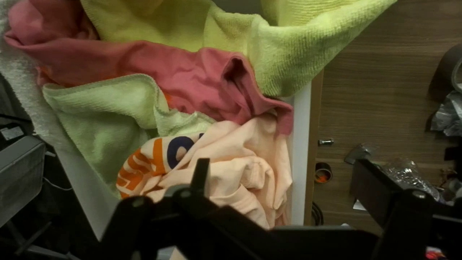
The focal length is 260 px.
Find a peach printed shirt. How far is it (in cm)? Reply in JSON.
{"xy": [249, 173], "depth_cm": 24.9}
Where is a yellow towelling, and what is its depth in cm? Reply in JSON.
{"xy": [299, 50], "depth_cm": 18.1}
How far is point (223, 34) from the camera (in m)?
0.256
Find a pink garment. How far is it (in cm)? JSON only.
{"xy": [144, 61], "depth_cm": 27.1}
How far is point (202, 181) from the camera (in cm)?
12.8
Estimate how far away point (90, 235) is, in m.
2.158
